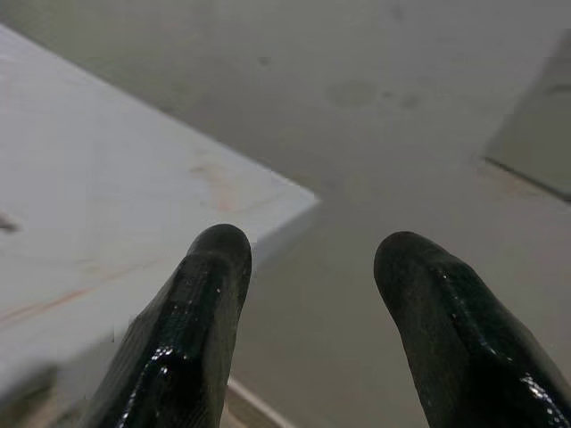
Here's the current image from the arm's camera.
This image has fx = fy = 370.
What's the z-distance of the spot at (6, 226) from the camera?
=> ~230 millimetres
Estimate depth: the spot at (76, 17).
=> ~883 millimetres
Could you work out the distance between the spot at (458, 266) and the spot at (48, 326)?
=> ~192 millimetres
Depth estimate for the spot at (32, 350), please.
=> ~166 millimetres
